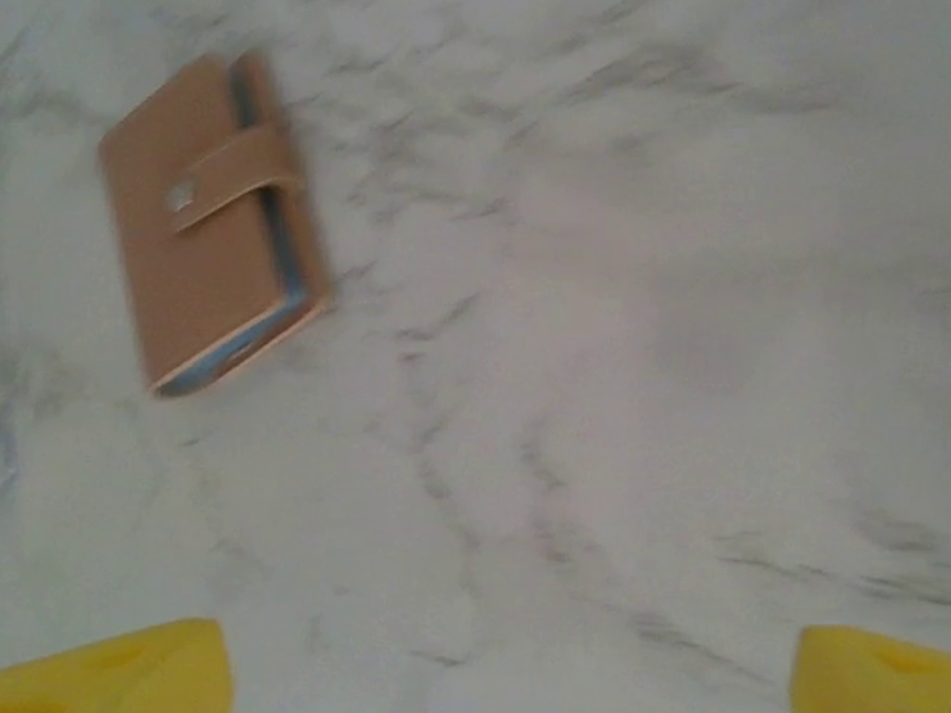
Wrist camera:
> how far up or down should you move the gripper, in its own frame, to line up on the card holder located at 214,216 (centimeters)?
1.7 cm up.
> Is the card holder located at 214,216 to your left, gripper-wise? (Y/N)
Y.
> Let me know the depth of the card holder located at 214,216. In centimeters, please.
Approximately 24.3 cm.
